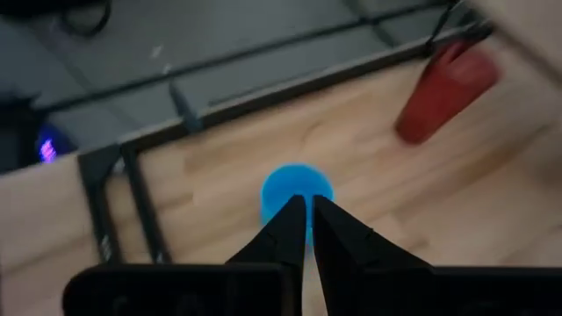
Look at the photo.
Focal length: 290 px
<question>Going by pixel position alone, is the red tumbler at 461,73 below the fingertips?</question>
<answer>No</answer>
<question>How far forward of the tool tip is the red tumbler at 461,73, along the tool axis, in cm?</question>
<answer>Roughly 28.9 centimetres</answer>
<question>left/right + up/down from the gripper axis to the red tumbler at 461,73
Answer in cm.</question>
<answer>Right 22.2 centimetres, then up 3.7 centimetres</answer>
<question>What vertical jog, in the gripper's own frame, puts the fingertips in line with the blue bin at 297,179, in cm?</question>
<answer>Down 9.0 centimetres</answer>
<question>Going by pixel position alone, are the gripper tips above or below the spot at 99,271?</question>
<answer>Above</answer>
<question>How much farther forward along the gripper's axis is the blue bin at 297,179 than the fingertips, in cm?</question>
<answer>Roughly 23.4 centimetres</answer>
